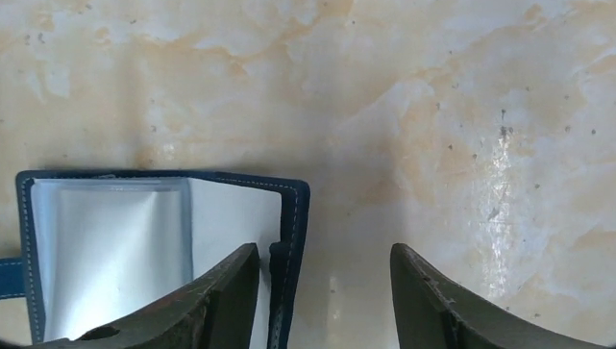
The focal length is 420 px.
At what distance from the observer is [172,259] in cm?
18.3

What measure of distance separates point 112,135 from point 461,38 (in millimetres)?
160

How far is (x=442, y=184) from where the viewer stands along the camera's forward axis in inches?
6.81

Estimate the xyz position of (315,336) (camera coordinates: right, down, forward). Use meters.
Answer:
(0.004, 0.076, 0.191)

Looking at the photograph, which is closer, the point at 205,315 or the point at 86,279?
the point at 205,315

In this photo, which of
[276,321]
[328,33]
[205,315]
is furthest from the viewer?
[328,33]

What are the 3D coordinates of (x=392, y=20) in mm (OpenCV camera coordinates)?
(35, -63, 171)

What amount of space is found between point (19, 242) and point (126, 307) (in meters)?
0.077

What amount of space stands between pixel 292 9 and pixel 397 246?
108 mm

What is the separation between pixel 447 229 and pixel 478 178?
0.025m

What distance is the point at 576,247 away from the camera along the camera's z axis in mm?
165

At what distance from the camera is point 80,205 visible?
0.185 metres

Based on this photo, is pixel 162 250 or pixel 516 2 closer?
pixel 516 2

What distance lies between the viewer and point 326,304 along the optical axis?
188 millimetres

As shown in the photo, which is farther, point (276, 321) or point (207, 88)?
point (207, 88)

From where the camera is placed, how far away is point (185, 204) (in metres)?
0.185

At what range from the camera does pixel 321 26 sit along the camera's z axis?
0.578 feet

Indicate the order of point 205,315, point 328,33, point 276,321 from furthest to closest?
1. point 328,33
2. point 276,321
3. point 205,315

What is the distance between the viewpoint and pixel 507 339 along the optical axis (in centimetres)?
6.5

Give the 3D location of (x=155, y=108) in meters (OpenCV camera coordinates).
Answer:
(-0.069, -0.030, 0.194)

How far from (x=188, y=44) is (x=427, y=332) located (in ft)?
0.513

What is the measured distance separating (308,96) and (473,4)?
0.248 feet

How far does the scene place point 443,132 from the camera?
0.560 feet
